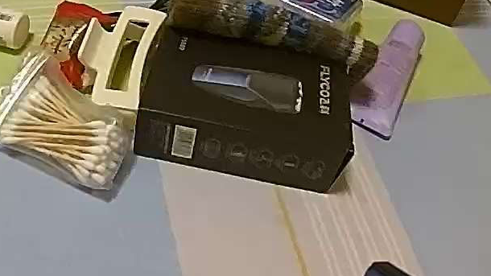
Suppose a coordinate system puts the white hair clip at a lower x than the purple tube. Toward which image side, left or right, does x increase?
right
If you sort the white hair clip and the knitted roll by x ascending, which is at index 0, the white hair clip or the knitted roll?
the white hair clip
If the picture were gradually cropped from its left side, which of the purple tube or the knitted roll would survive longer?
the purple tube
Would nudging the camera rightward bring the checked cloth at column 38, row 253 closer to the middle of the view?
no
